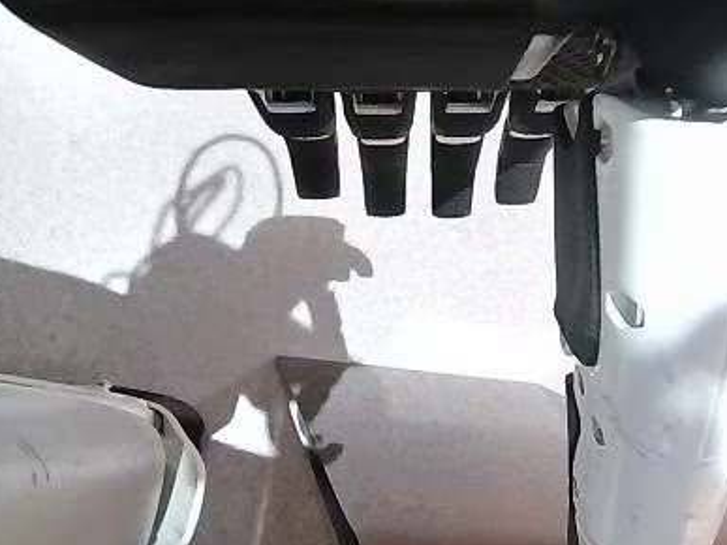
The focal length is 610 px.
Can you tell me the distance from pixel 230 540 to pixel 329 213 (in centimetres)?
28.9

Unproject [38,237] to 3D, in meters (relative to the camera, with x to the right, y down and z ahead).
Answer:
(-0.257, -0.028, 0.515)

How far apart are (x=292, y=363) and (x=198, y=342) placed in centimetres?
7.9

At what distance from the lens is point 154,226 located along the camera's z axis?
1.765ft

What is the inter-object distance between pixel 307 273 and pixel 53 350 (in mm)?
207

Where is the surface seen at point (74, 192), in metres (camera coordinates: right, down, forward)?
(-0.236, -0.066, 0.527)

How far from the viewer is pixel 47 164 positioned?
1.728 ft

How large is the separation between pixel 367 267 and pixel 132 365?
0.214m

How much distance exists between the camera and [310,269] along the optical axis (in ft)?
1.855

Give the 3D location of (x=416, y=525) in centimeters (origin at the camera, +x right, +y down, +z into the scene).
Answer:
(1.8, 8.6, 20.9)

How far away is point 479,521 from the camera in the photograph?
0.718 ft

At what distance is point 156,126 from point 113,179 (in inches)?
2.35

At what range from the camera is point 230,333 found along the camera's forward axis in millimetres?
538

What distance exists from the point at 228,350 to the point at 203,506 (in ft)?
0.409

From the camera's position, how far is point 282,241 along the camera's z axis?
563mm

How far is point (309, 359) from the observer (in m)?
0.549

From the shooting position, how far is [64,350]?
50.6 centimetres

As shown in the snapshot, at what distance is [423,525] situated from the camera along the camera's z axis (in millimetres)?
210
